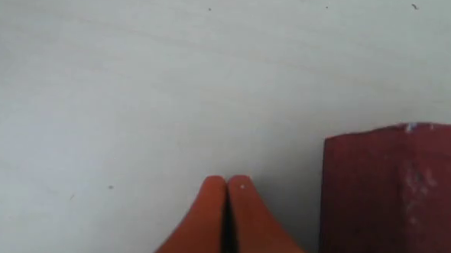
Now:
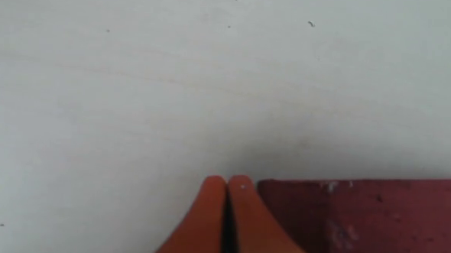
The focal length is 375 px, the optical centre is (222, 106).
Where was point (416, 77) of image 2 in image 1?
out of view
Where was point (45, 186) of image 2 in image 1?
[150, 153]
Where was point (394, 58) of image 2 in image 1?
out of view
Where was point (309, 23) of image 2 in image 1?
[413, 5]
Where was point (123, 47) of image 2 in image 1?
[223, 25]
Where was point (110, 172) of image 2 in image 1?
[208, 144]
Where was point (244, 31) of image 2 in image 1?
[342, 12]
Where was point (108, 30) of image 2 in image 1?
[209, 9]
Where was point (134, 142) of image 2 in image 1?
[231, 118]
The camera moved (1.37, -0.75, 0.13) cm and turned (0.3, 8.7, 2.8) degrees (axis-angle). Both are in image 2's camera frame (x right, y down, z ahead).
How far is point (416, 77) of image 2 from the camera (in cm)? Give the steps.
In image 1: out of view, so can't triangulate
Estimated depth: about 17.9 cm
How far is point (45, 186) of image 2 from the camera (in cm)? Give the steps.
In image 1: (150, 153)
Lens distortion: small
Corrected for the turn = (150, 153) rotated by (-0.3, -8.7, -2.8) degrees = (91, 162)
Shift in x = 91 - 45 = 46 px
Pixels from centre = 91 - 222 = -131 px
Depth = (focal length * move right - pixels from centre * move ahead) / shift = (375 * 1.37 - (-131) * 0.13) / 46 = (513.75 - (-17.03)) / 46 = 530.78 / 46 = 11.5 cm
